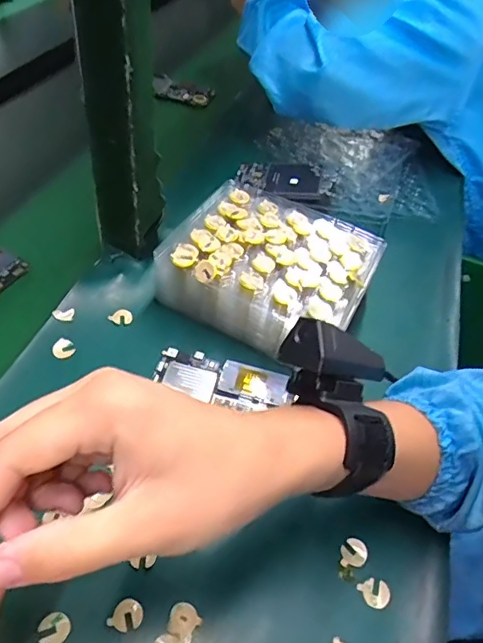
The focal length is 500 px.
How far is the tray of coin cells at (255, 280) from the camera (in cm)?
47.0
